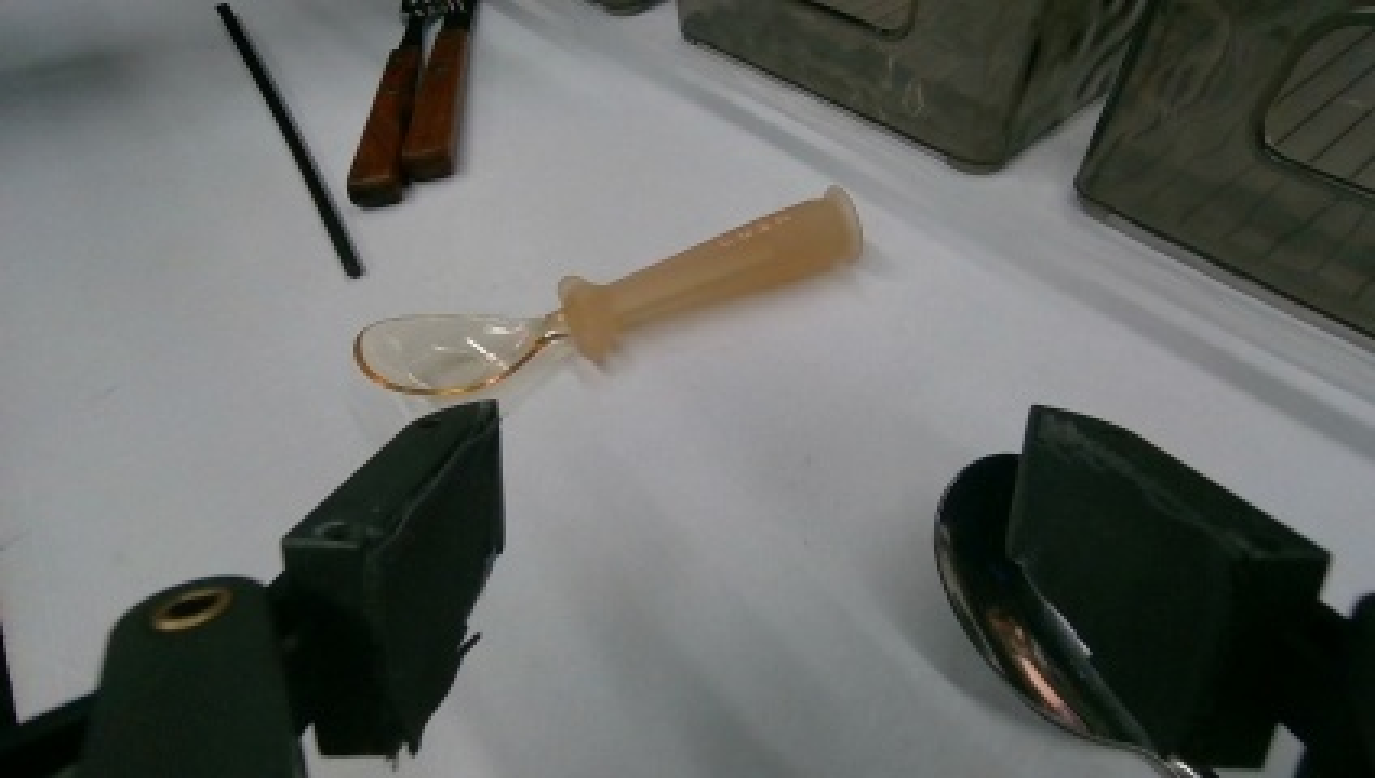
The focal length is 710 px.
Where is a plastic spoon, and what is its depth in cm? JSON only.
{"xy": [426, 354], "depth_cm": 18.6}
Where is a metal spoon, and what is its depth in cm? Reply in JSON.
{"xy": [1023, 640], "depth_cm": 11.1}
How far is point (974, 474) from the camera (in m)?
0.127
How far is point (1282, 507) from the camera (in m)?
0.136
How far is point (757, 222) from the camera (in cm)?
18.6
